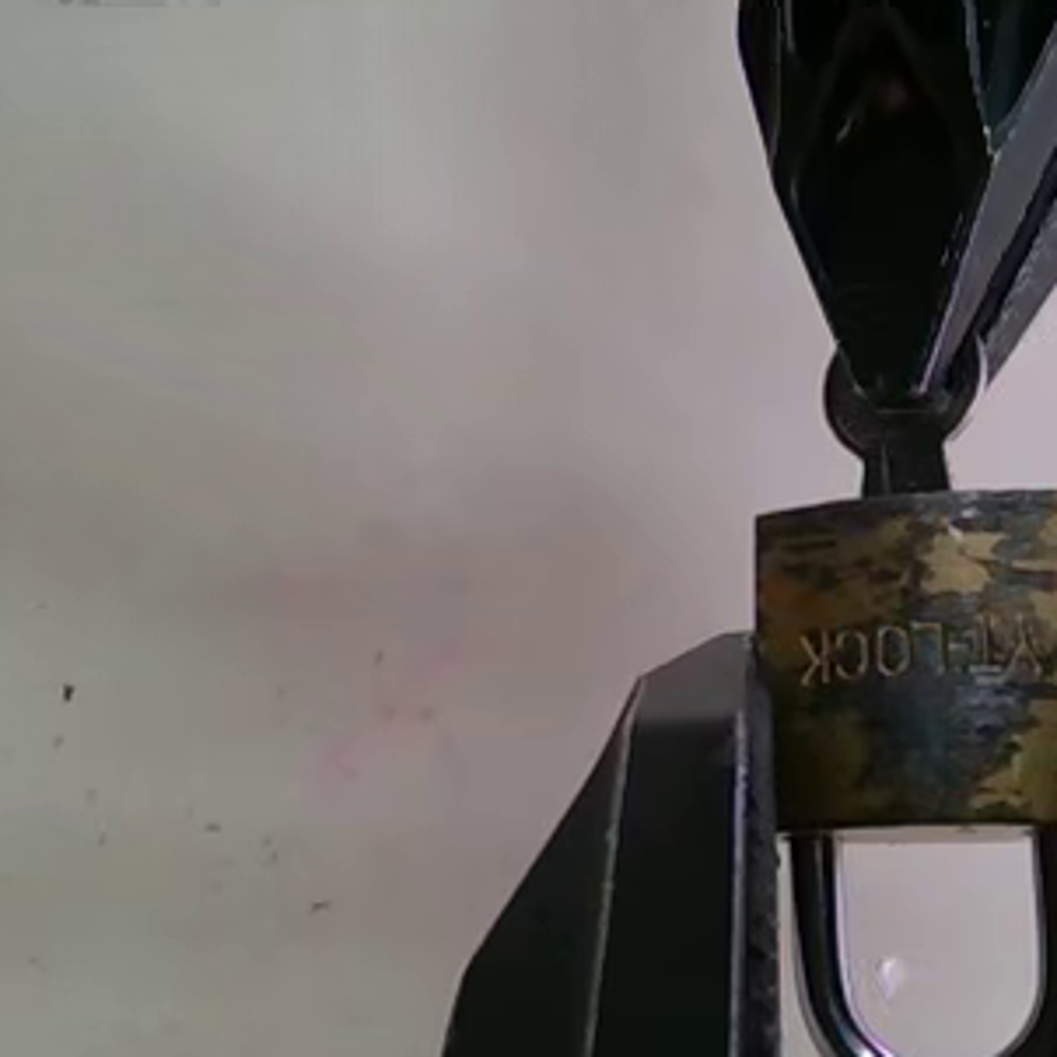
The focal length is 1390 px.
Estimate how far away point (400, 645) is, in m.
0.16
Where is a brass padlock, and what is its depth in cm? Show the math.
Location: (922, 659)
Edges: (925, 496), (929, 825)
Size in the image = sqrt((929 - 925)**2 + (825 - 496)**2) = 329 px
Physical size ~ 2.2 cm
Distance from the camera = focal length * physical size / size in the image = 1390 * 2.2 / 329 = 9.3 cm
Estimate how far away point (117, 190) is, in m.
0.14
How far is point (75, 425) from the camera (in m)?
0.14
